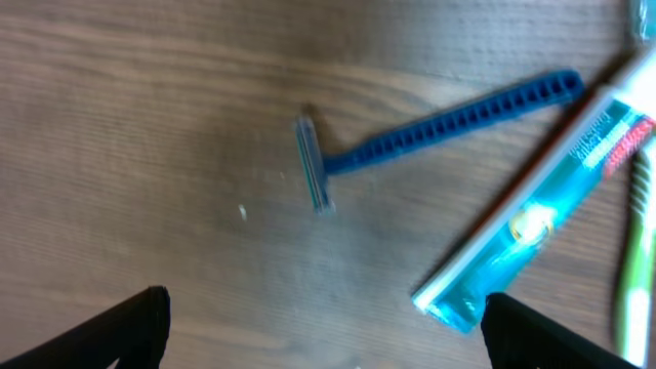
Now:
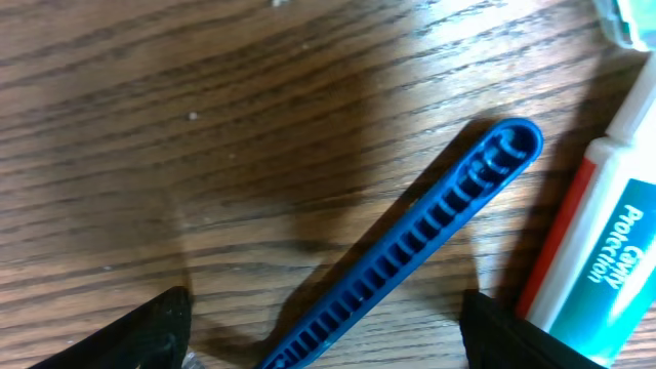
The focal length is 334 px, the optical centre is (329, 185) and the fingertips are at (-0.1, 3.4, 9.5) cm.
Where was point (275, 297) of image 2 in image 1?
[369, 127]
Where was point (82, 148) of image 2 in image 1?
out of view
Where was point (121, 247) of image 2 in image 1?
[306, 58]
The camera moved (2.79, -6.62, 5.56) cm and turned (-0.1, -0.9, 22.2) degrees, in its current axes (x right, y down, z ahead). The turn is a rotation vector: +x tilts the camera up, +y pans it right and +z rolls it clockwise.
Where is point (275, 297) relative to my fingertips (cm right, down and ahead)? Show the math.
Same point in image 1: (369, 127)
Lens distortion: small
With the camera's turn undone = (369, 127) rotated by (0.1, 0.9, -22.2) degrees = (349, 114)
Parallax in y = 114 - 297 = -183 px
Pixels from centre = 114 - 185 = -71 px
Depth = (focal length * move down - pixels from centre * move ahead) / parallax = (334 * (-6.62) - (-71) * 5.56) / (-183) = (-2211.08 - (-394.76)) / (-183) = -1816.32 / (-183) = 9.9 cm
Right of the camera = (x - centre x) * depth / focal length = (275 - 329) * 9.9 / 334 = -1.6 cm
Down from the camera = (y - centre y) * depth / focal length = (297 - 185) * 9.9 / 334 = 3.3 cm
Offset = (right, down, depth) - fingertips = (-1.6, 3.3, 9.9) - (-0.1, 3.4, 9.5) = (-1.5, -0.1, 0.4) cm
Between the fingers? yes
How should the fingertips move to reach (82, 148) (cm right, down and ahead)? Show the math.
Same point in image 1: out of view, so can't triangulate
Depth by eye: about 8.2 cm
Right of the camera = (x - centre x) * depth / focal length = (82 - 329) * 8.2 / 334 = -6.1 cm
Down from the camera = (y - centre y) * depth / focal length = (148 - 185) * 8.2 / 334 = -0.9 cm
Offset = (right, down, depth) - fingertips = (-6.1, -0.9, 8.2) - (-0.1, 3.4, 9.5) = (-6.0, -4.3, -1.3) cm
Between the fingers? no
